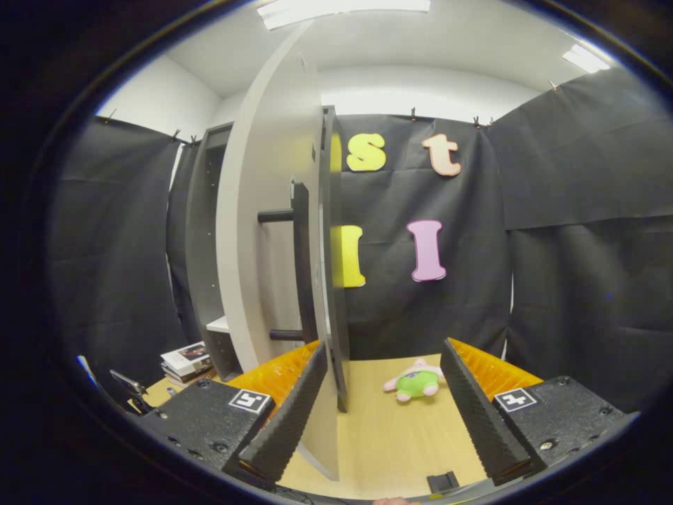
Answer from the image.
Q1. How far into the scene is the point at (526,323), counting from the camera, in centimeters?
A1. 68.1 centimetres

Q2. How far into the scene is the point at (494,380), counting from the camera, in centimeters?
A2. 7.1 centimetres

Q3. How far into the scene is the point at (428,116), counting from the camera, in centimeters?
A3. 91.7 centimetres

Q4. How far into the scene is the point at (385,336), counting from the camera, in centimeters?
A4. 94.5 centimetres

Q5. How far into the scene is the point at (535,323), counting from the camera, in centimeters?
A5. 62.8 centimetres

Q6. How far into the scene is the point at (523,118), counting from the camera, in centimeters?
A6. 55.2 centimetres

